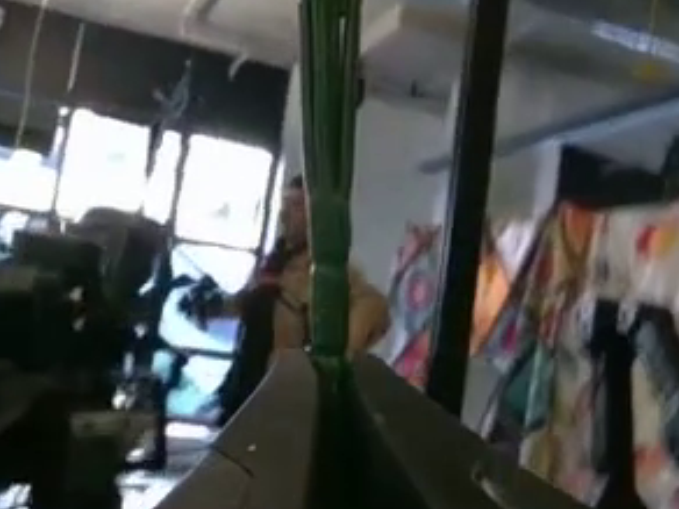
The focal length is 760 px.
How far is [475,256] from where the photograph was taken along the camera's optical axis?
836 millimetres

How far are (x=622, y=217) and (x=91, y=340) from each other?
2.680m

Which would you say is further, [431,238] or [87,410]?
[431,238]

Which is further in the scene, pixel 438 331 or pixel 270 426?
pixel 438 331

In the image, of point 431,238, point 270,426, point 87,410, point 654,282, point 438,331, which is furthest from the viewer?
point 431,238

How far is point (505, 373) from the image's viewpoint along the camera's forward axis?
326.3 cm

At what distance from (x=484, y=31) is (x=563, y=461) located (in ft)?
7.857

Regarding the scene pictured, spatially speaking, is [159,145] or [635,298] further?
[159,145]

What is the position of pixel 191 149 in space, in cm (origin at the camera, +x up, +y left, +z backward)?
(71.7, 102.9, -511.3)

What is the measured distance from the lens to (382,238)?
17.206ft

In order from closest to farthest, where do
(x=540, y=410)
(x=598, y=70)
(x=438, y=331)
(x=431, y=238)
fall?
(x=438, y=331) < (x=540, y=410) < (x=431, y=238) < (x=598, y=70)

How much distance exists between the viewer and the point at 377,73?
5.294 meters

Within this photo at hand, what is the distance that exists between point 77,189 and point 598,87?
3.124 meters

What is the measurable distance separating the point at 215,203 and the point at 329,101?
16.870 ft

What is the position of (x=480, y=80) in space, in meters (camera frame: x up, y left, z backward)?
(0.191, -0.151, -0.848)

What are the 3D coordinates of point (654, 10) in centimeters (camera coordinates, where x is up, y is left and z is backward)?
(121.5, -155.0, -392.0)

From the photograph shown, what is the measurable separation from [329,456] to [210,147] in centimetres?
521.2

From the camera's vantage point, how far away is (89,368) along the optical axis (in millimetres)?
421

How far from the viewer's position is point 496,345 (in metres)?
3.333

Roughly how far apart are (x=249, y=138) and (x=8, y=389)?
4.964m

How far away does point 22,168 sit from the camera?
14.789 ft

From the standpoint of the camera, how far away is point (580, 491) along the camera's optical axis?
282.4 centimetres

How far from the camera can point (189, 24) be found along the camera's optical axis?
484.7 cm
